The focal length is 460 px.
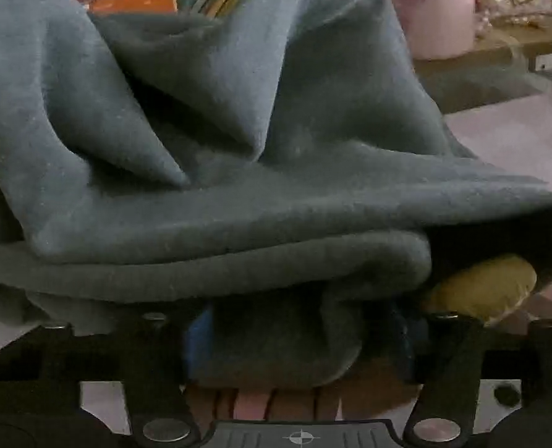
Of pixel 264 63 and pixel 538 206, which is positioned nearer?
pixel 538 206

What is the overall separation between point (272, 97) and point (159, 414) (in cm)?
14.3

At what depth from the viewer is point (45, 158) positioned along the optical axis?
0.459 feet

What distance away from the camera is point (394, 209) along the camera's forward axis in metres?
0.134

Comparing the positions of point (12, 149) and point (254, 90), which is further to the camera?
point (254, 90)

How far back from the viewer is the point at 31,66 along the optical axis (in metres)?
0.125

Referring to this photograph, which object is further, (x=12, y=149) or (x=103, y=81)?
(x=103, y=81)

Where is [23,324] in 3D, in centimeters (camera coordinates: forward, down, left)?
(19.6, 5.0, 12.2)

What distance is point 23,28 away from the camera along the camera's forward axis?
0.392 ft

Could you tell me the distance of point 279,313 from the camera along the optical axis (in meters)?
0.152

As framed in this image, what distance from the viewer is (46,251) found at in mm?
150

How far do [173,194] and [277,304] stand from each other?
5.8 centimetres

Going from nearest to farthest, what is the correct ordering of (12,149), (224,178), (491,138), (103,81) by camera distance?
(12,149)
(103,81)
(224,178)
(491,138)

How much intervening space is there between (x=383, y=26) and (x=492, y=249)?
12.5 cm

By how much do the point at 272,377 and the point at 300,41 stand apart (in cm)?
14.5

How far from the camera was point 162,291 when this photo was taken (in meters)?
0.146

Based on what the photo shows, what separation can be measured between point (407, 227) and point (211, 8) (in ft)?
0.854

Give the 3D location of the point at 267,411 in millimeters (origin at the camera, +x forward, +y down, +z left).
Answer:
(154, 66, 4)

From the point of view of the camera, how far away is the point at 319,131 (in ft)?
0.660

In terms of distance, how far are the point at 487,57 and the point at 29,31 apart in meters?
0.338

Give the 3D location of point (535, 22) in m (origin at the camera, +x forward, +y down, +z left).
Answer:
(0.374, -0.196, -0.257)

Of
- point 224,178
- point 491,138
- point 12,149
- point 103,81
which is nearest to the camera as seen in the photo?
point 12,149

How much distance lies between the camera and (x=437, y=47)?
12.24 inches
